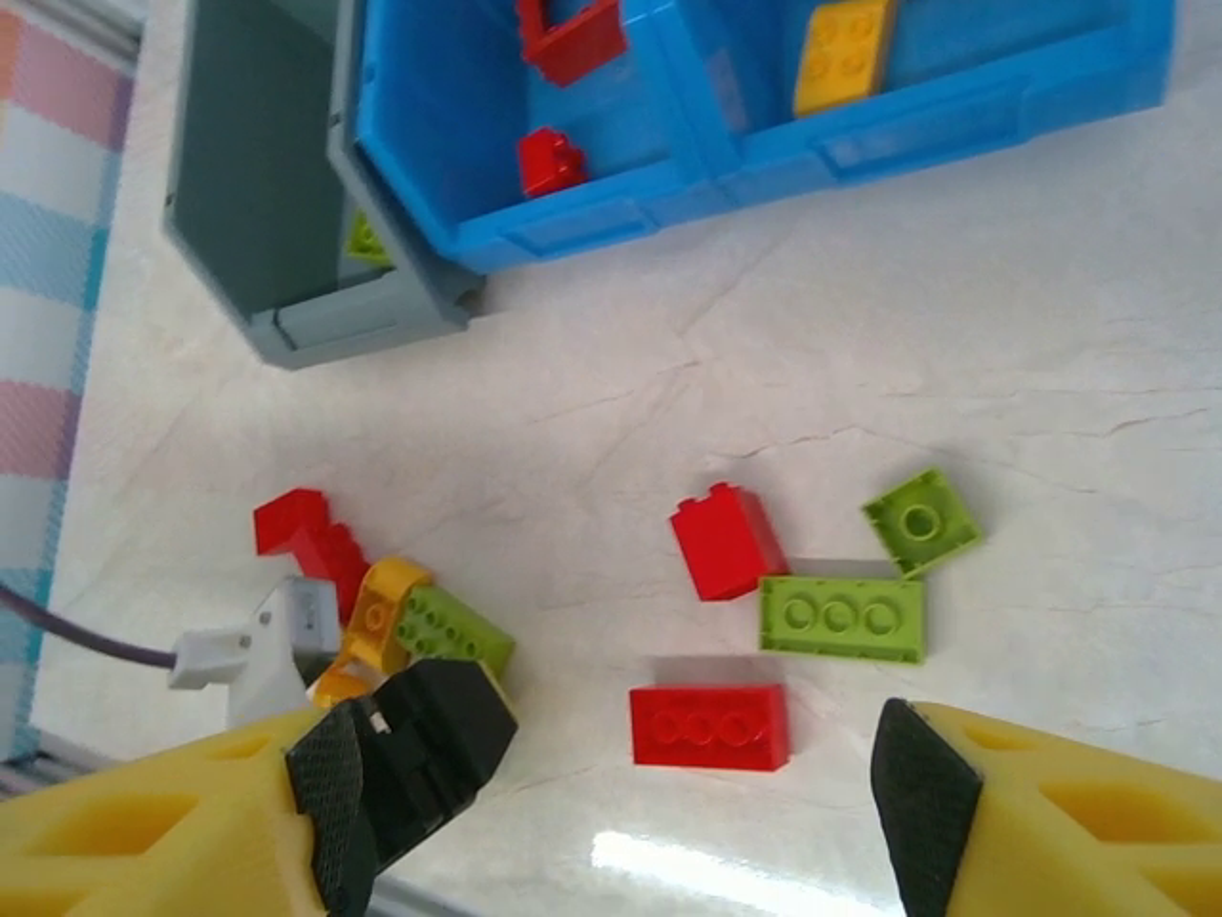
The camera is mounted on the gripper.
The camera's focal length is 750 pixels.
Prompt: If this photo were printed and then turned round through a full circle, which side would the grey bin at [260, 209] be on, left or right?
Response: left

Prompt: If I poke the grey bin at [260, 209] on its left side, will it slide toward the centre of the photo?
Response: yes

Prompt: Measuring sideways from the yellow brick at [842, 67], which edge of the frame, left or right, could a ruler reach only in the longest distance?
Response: left

